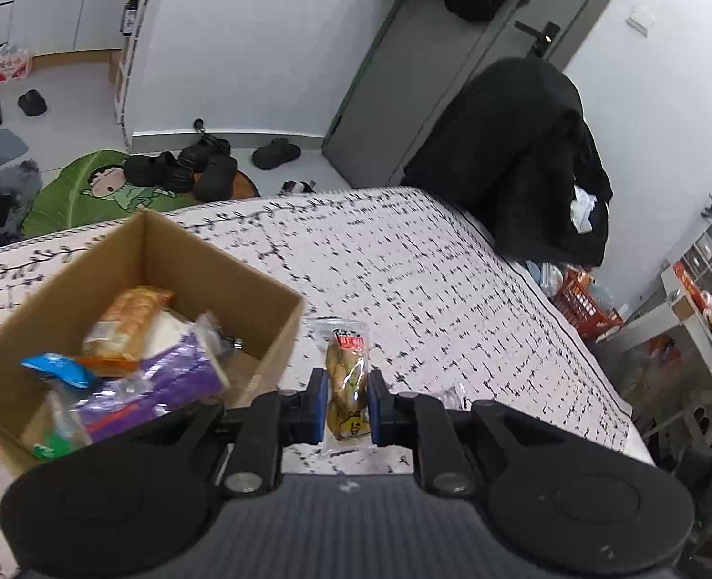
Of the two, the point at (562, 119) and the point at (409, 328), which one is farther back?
The point at (562, 119).
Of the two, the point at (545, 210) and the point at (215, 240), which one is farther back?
The point at (545, 210).
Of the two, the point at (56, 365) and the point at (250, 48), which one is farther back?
The point at (250, 48).
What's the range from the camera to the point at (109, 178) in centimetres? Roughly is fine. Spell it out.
Ninety-two centimetres.
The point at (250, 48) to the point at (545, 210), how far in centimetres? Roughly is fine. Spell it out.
One hundred twelve centimetres.
